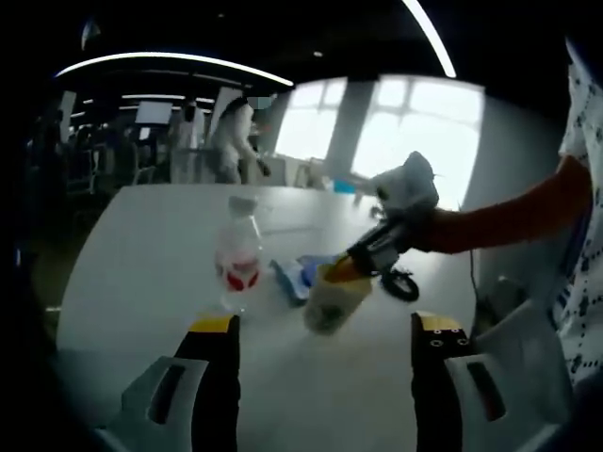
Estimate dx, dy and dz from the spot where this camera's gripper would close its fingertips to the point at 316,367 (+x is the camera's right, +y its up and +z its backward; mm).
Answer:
(-4, -126, -91)

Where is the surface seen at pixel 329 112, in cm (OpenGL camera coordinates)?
(15.4, 216.5, -318.8)

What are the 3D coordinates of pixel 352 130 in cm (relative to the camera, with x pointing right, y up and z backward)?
(51.5, 162.4, -290.5)

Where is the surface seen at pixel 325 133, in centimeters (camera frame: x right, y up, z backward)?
(8.4, 176.2, -329.4)

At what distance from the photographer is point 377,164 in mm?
2690

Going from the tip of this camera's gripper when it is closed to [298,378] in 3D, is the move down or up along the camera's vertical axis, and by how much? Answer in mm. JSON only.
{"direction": "down", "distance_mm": 128}

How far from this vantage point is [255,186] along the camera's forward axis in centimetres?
109.1

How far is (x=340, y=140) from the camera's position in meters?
3.089

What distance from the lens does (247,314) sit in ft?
0.891

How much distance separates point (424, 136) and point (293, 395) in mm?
2793

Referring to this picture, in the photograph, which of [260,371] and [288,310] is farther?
[288,310]

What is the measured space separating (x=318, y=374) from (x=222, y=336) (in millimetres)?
192

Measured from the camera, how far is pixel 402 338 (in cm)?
29.2

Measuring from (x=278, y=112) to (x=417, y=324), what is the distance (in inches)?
205.20

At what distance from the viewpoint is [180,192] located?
0.689 m

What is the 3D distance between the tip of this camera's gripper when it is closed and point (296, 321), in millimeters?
189

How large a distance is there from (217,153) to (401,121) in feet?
7.754

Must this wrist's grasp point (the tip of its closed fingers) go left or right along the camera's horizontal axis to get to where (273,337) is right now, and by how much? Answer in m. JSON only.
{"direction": "left", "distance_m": 0.063}

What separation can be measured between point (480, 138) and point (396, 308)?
2.463m

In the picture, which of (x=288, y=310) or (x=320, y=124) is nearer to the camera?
(x=288, y=310)

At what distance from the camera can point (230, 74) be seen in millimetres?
3441

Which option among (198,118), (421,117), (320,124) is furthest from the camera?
(320,124)

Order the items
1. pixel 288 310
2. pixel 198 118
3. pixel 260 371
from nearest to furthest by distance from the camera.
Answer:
pixel 260 371 < pixel 288 310 < pixel 198 118

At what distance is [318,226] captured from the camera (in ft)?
2.371

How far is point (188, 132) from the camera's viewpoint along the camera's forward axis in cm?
183.4

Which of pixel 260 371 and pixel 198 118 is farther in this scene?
pixel 198 118

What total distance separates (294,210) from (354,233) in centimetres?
26.8
